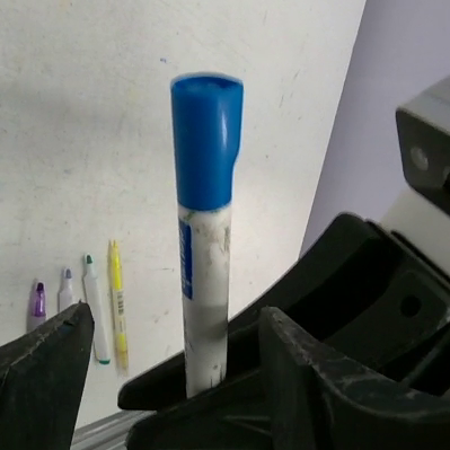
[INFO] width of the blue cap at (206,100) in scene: 0.6 inches
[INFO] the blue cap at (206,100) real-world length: 1.2 inches
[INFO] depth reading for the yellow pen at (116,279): 15.4 inches
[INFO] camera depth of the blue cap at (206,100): 3.6 inches
